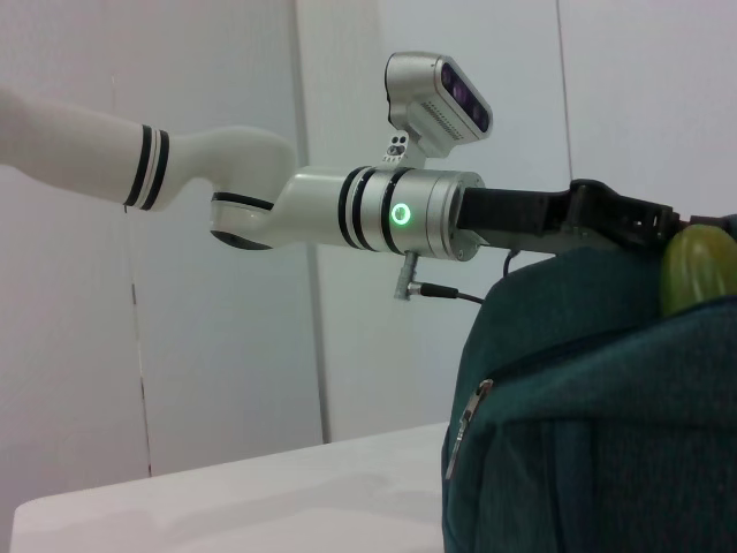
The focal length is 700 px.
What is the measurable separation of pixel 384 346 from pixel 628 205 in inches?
34.71

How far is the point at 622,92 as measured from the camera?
2.247 feet

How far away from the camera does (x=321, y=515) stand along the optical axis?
0.58 meters

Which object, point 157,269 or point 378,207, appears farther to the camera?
point 157,269

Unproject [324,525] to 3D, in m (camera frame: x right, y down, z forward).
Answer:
(-0.042, 0.198, 0.563)

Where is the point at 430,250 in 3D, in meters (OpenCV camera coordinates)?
(0.034, -0.018, 0.436)

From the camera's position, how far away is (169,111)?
133.2 centimetres

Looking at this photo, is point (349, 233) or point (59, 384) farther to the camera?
point (59, 384)

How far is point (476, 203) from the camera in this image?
0.41 m

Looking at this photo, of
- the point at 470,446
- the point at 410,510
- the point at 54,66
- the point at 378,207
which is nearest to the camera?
the point at 470,446

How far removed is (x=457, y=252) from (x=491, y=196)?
0.05 m

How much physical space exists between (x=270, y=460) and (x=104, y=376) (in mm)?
709

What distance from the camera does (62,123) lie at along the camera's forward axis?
426 mm

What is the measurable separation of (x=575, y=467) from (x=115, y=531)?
1.446ft

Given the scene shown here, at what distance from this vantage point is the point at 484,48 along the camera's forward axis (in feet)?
2.84

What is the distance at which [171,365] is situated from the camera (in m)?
1.37

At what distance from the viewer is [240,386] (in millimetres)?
1423
